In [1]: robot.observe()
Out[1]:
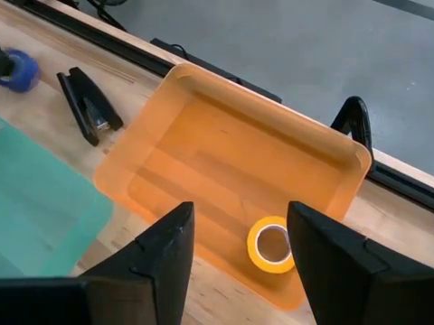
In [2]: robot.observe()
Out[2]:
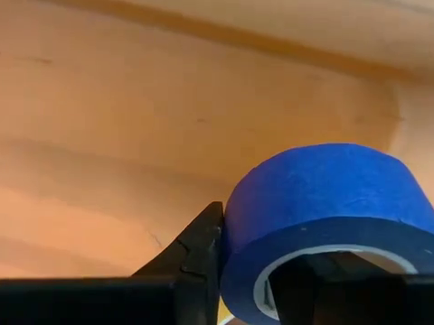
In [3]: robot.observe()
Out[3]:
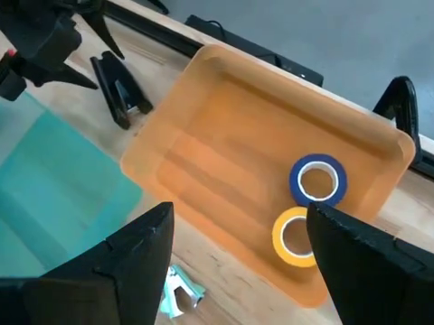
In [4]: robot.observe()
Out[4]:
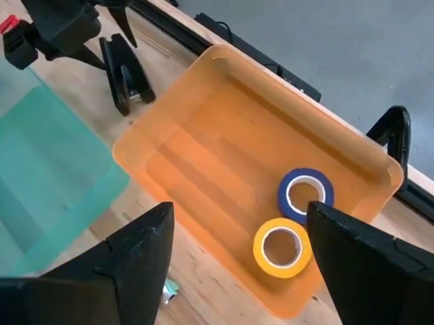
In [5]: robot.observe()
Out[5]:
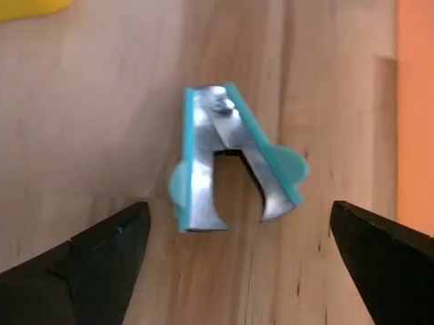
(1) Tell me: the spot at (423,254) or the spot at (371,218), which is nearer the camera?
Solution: The spot at (423,254).
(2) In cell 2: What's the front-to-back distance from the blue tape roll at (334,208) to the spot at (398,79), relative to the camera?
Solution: 0.054 m.
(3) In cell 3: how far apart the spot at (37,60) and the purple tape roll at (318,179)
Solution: 0.321 m.
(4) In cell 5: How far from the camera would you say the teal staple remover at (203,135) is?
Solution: 0.105 m.
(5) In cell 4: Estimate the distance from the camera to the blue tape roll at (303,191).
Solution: 0.349 m.
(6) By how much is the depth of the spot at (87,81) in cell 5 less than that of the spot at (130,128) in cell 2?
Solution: 0.021 m.
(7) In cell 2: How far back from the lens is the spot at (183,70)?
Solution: 0.127 m.
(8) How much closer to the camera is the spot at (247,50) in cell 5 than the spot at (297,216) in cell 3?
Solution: 0.186 m.
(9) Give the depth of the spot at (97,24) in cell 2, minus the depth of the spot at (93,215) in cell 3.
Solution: -0.275 m.
